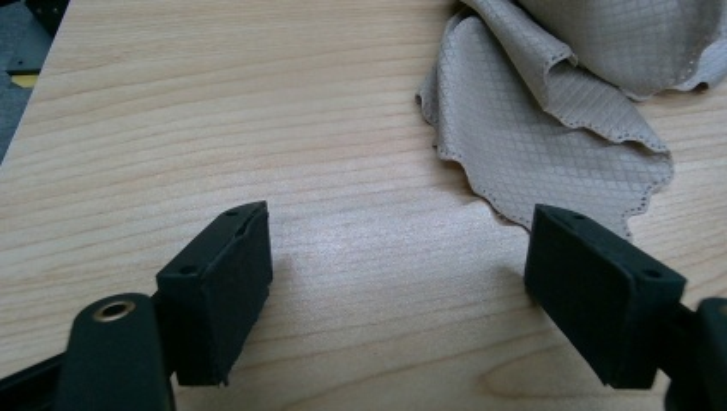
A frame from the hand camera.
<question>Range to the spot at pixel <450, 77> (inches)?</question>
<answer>The depth is 5 inches.</answer>
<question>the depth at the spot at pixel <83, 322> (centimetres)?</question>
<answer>About 5 centimetres from the camera.</answer>
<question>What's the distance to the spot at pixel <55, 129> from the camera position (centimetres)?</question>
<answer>About 13 centimetres.</answer>
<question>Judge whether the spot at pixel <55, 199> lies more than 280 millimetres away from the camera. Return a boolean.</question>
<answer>False</answer>
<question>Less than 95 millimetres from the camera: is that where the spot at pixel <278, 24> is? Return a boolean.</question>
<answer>False</answer>
